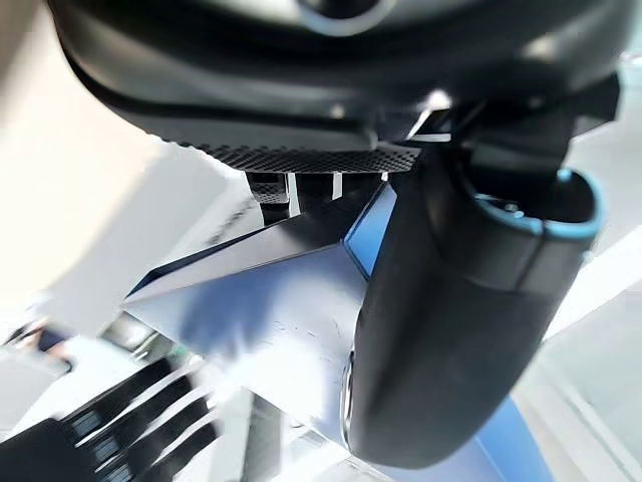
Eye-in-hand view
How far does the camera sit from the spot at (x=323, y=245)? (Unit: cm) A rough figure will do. 9 cm
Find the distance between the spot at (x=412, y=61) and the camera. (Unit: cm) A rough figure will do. 4 cm
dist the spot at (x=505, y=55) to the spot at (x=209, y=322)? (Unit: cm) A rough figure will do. 15 cm
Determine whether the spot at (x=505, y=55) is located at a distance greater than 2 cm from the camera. yep
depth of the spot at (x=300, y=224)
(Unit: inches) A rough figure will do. 4 in
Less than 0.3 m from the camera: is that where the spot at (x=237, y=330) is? yep
